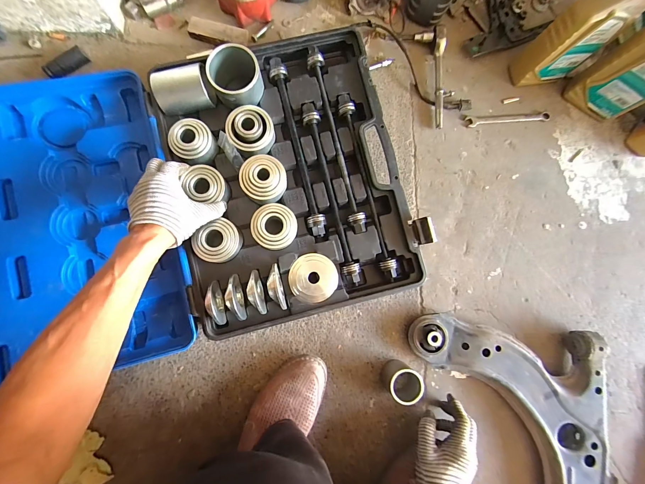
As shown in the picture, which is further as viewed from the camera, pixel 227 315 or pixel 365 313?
pixel 365 313

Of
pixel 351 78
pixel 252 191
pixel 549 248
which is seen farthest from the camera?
pixel 549 248

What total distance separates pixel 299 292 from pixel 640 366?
27.79 inches

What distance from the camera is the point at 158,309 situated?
491mm

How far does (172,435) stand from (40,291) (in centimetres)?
32.8

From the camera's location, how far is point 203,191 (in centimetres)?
46.5

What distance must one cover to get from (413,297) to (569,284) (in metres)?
0.331

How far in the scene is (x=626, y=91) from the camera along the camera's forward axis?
53.5cm

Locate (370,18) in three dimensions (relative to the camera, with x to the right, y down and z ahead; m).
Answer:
(0.103, -0.476, 0.599)

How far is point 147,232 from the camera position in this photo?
36.7cm

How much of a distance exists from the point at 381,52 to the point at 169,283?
630 millimetres

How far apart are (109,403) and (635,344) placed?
1.006m

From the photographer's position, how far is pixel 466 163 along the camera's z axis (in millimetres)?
588

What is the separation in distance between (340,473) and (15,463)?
0.450 meters

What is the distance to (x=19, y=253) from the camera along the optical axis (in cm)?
46.6

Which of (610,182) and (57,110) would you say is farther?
(610,182)

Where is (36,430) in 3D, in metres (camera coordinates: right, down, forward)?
(-0.256, 0.168, 0.251)

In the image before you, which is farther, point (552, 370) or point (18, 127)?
point (552, 370)

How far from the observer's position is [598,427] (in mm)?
502

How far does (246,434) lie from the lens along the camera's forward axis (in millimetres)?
450

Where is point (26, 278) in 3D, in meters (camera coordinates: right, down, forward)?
(-0.493, 0.061, 0.467)

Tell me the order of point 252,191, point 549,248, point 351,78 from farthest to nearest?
point 549,248 → point 351,78 → point 252,191

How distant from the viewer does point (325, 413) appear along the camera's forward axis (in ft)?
1.658
